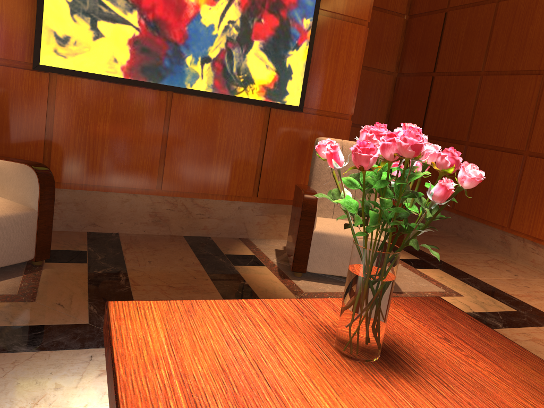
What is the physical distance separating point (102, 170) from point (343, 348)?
275cm

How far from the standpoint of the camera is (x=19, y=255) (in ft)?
8.60

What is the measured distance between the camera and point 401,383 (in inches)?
43.2

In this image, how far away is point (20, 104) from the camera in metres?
3.19

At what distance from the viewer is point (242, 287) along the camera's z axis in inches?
116

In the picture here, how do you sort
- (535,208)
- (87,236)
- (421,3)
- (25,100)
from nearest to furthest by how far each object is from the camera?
(25,100) → (87,236) → (535,208) → (421,3)

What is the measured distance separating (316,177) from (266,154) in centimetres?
53

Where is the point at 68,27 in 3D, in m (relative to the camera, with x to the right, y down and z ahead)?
(-1.36, -1.05, 3.14)

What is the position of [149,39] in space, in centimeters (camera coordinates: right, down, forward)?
(-87, -104, 334)

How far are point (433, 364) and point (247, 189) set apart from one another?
2802 mm

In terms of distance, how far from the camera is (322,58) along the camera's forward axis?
12.8 feet

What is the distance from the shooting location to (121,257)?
3132mm

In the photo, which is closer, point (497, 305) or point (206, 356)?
point (206, 356)

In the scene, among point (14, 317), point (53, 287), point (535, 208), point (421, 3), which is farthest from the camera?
point (421, 3)

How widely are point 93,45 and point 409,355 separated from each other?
2892 millimetres

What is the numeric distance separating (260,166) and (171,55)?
113 centimetres

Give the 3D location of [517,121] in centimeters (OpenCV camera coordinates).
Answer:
(252, -66, 484)

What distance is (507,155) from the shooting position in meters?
4.91

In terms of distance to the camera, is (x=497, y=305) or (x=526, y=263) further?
(x=526, y=263)

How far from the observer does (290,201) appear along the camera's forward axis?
4103 millimetres

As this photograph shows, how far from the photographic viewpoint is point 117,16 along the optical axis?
3.23 m

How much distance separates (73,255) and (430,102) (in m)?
4.75
